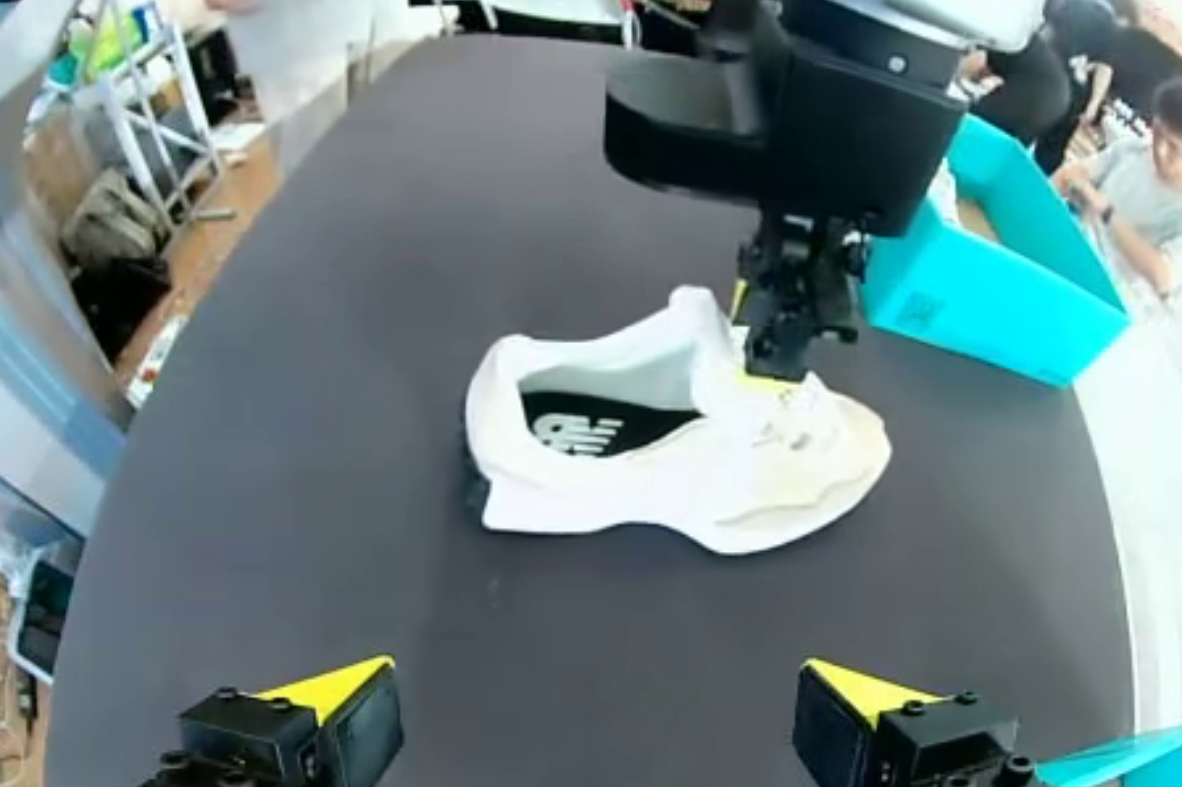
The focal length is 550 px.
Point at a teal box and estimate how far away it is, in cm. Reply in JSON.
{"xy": [1027, 301], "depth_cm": 39.6}
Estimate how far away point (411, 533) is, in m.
0.347
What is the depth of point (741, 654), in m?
0.333
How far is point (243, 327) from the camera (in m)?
0.407
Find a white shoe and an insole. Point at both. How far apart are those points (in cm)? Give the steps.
White shoe: pixel (643, 425), depth ≈ 35.2 cm
Insole: pixel (572, 425), depth ≈ 34.4 cm
Gap in the image plane ≈ 4.5 cm
Depth gap = 35.2 - 34.4 = 0.8 cm
Distance = √(gap in the image plane² + depth gap²) = √(4.5² + 0.8²) = 4.6 cm
